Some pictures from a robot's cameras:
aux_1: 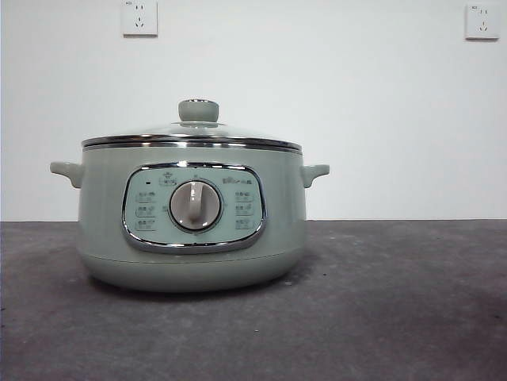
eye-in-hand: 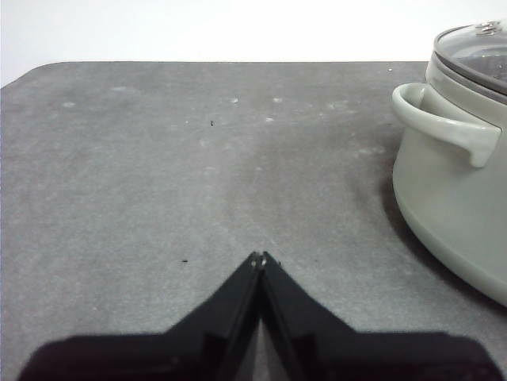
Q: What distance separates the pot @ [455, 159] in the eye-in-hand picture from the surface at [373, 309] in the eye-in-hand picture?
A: about 10.9 cm
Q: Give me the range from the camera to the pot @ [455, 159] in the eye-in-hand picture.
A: about 21.8 cm
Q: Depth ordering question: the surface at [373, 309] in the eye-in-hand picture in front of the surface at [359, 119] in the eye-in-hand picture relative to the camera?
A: yes
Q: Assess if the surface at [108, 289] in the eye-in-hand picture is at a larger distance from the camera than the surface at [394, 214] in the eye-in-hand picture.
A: no
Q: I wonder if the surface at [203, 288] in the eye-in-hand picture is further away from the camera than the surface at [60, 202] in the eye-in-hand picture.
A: no
